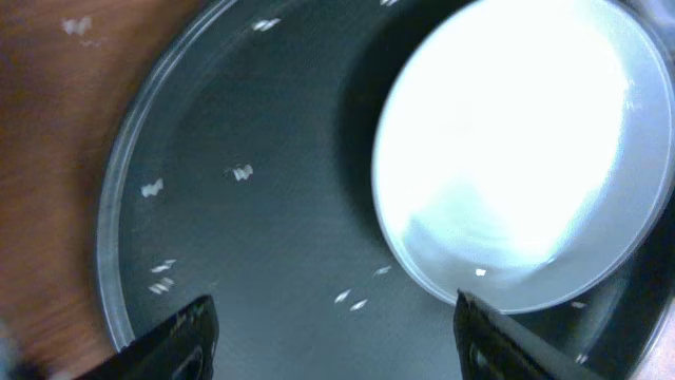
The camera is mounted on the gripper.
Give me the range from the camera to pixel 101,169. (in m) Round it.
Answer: Roughly 0.19 m.
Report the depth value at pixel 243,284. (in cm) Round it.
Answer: 21 cm from the camera.
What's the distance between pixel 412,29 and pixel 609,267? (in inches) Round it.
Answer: It's about 8 in.
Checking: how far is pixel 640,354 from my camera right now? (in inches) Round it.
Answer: Estimated at 9 in.
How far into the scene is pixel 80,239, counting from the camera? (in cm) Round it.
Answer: About 20 cm from the camera.
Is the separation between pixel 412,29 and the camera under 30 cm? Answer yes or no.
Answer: Yes
